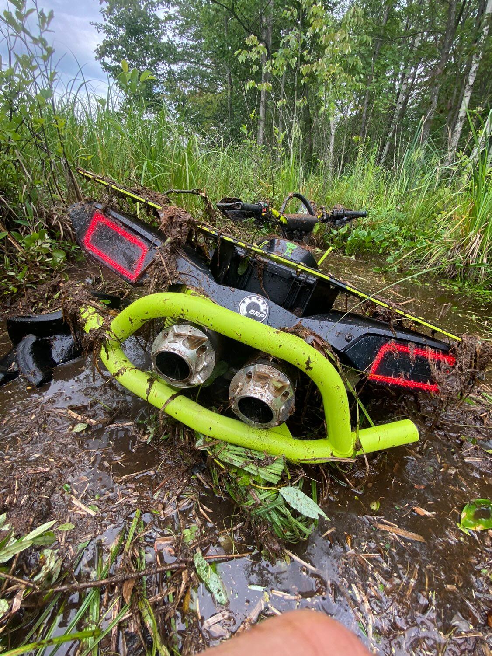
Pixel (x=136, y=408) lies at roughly 108.5 cm from the camera.
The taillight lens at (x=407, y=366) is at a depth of 87.1 cm.
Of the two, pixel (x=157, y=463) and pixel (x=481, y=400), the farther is pixel (x=481, y=400).
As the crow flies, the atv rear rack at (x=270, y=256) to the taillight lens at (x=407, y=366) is 39.9 cm.
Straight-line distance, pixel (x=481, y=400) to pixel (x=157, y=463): 99.6 cm.
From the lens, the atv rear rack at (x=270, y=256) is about 92.2 cm away.
